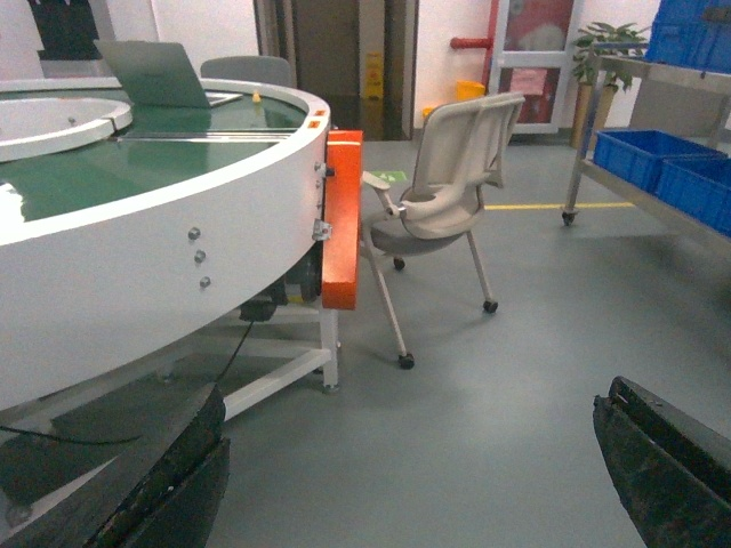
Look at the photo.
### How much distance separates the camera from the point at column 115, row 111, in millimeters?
Close to 1249 mm.

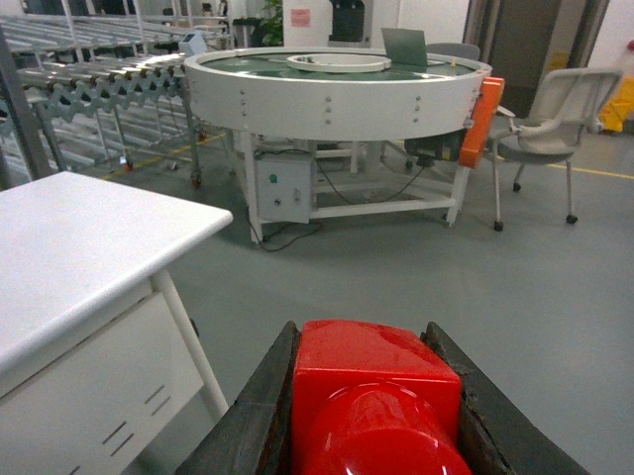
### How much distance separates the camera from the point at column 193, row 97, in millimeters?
Close to 1953 mm.

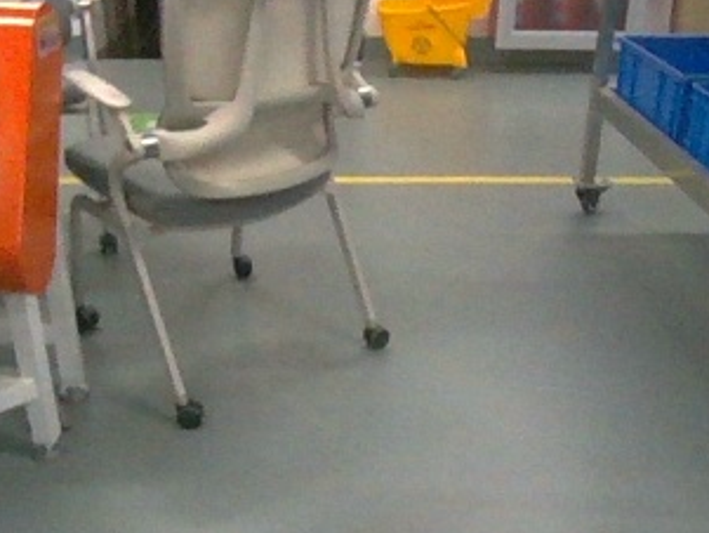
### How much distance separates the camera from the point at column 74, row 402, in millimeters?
Close to 1964 mm.

